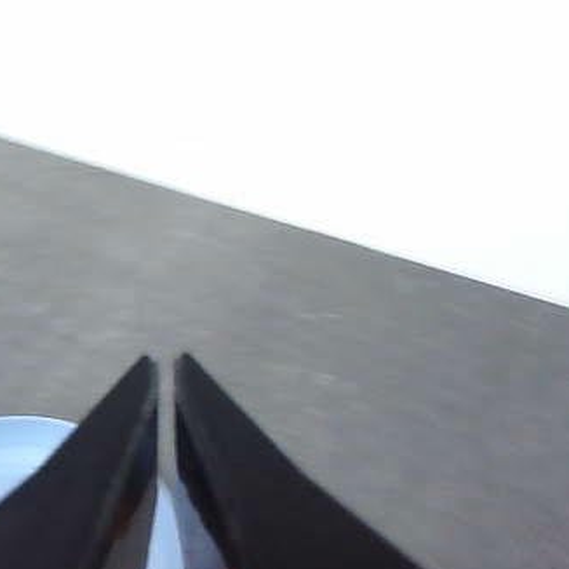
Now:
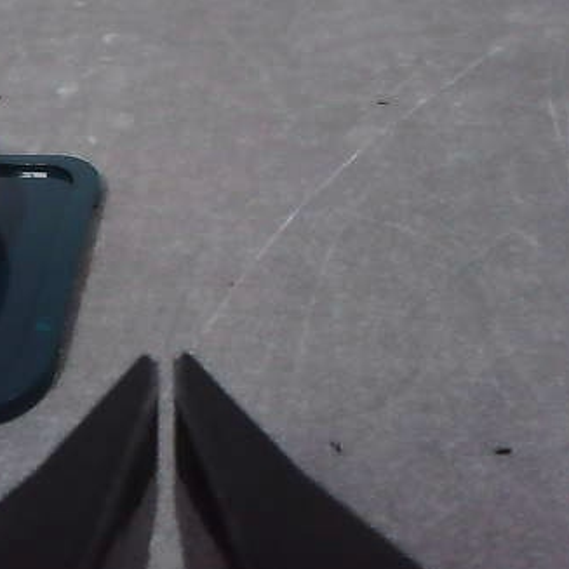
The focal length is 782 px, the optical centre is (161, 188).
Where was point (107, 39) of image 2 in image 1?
[321, 380]
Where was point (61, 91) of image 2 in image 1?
hidden
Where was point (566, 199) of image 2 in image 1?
out of view
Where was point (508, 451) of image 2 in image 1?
out of view
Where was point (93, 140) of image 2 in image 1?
hidden
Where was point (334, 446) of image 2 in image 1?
out of view
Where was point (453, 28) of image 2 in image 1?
out of view
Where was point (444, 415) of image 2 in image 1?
out of view
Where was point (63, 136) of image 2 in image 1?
hidden
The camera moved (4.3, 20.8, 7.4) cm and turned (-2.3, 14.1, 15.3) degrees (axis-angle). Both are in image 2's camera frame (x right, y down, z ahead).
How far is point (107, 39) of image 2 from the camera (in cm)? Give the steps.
In image 1: (321, 380)
Lens distortion: small
Without the rotation = (321, 380) rotated by (2.3, -14.1, -15.3) degrees = (167, 321)
Parallax in y = 321 - 39 = 282 px
Pixels from centre = 321 - 188 = 133 px
Depth = (focal length * move down - pixels from centre * move ahead) / parallax = (782 * 20.8 - 133 * 7.4) / 282 = (16265.6 - 984.2) / 282 = 15281.4 / 282 = 54.2 cm
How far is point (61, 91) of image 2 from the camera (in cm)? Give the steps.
In image 1: hidden, so can't triangulate
Depth by eye ≈ 47.6 cm
